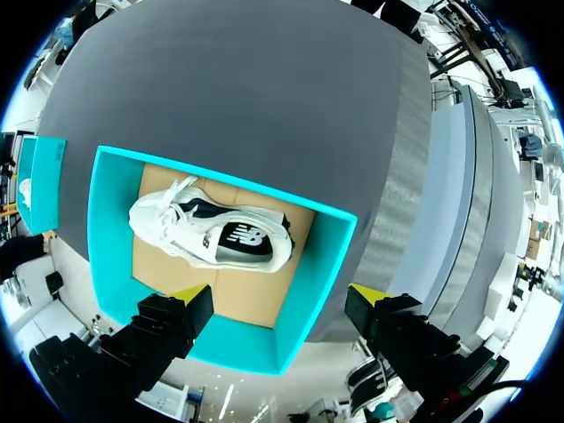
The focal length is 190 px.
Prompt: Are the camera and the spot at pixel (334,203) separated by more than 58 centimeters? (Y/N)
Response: N

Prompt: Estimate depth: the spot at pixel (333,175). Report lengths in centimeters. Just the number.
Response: 33.8

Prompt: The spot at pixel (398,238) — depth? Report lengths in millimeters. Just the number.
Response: 376

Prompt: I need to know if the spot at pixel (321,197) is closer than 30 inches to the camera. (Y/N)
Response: Y

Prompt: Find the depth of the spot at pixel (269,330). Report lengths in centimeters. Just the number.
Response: 35.9

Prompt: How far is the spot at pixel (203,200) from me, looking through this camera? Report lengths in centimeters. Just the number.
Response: 27.5

